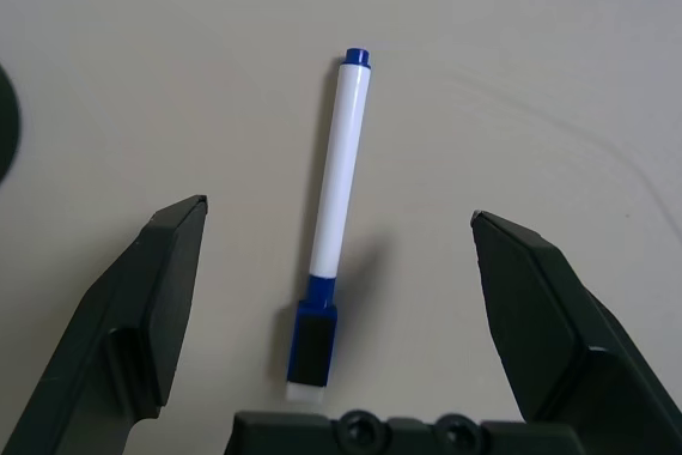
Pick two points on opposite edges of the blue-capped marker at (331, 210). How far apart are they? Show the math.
True size: about 12.2 cm
Edges: (304, 401), (355, 48)
Apparent size = sqrt((355 - 304)^2 + (401 - 48)^2) = 357 px
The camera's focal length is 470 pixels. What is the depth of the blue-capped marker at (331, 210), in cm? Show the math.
Distance = focal length * true size / apparent size = 470 * 12.2 / 357 = 16.1 cm
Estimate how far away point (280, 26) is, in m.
0.16
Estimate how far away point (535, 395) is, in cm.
8.9
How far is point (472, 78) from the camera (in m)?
0.16
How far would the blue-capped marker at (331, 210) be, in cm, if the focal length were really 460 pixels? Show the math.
Distance = focal length * true size / apparent size = 460 * 12.2 / 357 = 15.7 cm
